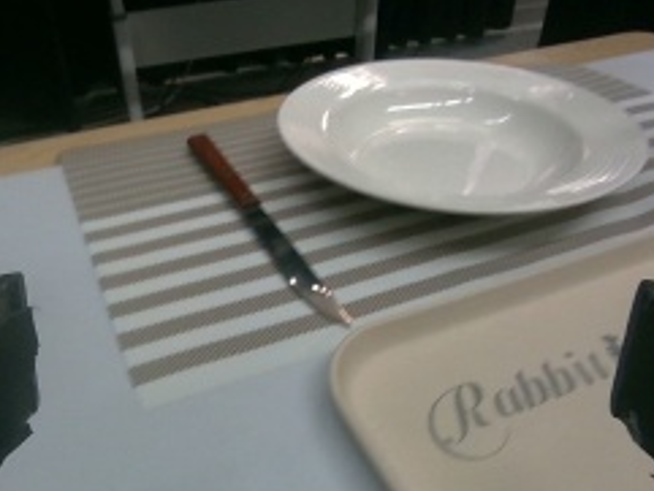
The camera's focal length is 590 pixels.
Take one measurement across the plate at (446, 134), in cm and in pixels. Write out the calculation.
Real span ≈ 20.4 cm
Edges: (283, 136), (641, 136)
Span in the image = 641 - 283 = 358 px
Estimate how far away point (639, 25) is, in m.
1.189
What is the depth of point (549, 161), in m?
0.360
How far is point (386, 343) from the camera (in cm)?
25.1
